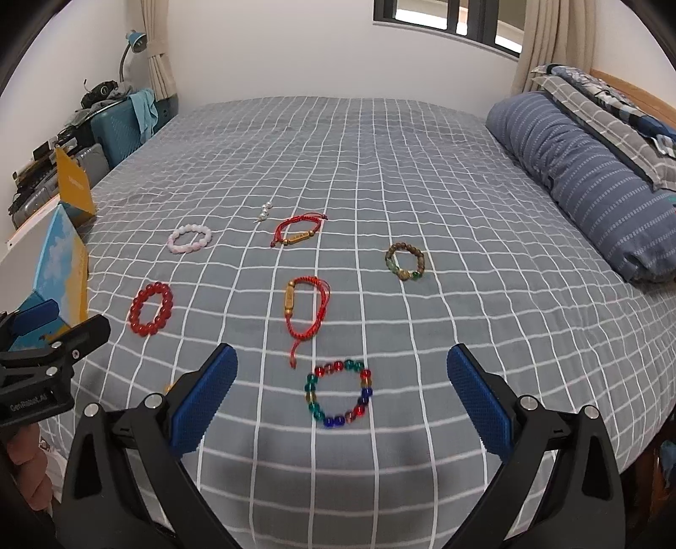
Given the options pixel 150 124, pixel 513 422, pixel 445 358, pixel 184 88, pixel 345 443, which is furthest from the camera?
pixel 184 88

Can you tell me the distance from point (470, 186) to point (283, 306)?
0.508m

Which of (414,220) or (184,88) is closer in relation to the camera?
(414,220)

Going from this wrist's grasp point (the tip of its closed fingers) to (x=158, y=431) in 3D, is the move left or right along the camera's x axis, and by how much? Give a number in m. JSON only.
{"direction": "left", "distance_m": 0.054}

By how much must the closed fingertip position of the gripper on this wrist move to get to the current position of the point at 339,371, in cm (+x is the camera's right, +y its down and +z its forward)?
(-0.6, 5.2, 10.0)

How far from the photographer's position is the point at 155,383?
0.196 metres

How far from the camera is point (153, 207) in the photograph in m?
0.426

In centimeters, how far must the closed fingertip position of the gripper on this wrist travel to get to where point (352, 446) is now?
11.4

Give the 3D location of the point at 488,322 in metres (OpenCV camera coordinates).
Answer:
(0.168, 0.054, 0.267)

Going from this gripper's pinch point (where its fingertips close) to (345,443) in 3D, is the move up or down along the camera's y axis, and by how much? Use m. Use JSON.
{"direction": "down", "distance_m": 0.100}

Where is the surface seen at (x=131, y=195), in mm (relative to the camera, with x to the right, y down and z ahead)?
(-535, -201, 467)

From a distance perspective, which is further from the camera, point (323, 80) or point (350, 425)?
point (323, 80)

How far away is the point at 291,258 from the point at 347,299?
0.095 m

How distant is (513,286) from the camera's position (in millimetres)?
306

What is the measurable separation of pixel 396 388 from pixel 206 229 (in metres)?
0.342

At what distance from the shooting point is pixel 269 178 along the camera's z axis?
1.646 ft

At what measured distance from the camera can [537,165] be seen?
595 millimetres

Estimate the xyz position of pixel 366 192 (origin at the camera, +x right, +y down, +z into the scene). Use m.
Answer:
(0.040, -0.155, 0.466)

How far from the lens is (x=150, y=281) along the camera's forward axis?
0.933 ft

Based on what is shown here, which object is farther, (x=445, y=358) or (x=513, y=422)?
(x=445, y=358)

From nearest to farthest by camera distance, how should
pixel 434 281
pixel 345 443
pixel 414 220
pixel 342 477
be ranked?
pixel 342 477 → pixel 345 443 → pixel 434 281 → pixel 414 220

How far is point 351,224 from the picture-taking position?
1.269 feet

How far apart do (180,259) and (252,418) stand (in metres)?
0.246

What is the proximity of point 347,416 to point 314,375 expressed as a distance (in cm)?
4.9

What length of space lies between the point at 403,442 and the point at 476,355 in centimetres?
11.9

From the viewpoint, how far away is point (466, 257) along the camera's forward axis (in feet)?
1.119

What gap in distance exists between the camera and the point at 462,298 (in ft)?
0.949
